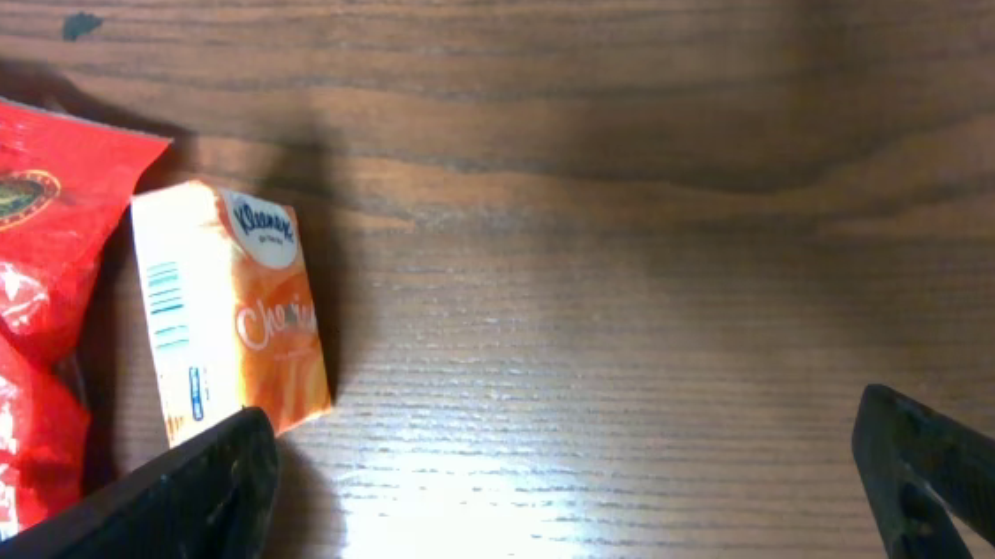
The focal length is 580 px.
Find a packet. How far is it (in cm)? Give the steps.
Pixel: (225, 283)
Edge pixels: (148, 322), (310, 293)
Apparent span = √((310 − 148)² + (322 − 293)²) = 165 px
Physical span ≈ 4.8 cm
Distance = focal length × physical span / apparent span = 580 × 4.8 / 165 = 16.9 cm
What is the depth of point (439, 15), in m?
0.208
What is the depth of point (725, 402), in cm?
19.0
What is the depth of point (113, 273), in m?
0.209
